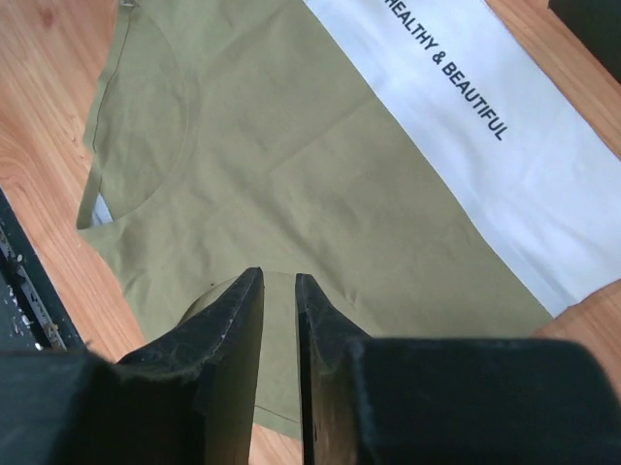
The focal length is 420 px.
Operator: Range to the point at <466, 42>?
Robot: 22.6 centimetres
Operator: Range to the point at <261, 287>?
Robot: 15.1 centimetres
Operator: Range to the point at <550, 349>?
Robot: 3.4 centimetres
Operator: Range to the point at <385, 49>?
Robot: 23.7 centimetres
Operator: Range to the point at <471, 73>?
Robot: 22.5 centimetres
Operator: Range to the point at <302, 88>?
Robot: 25.1 centimetres
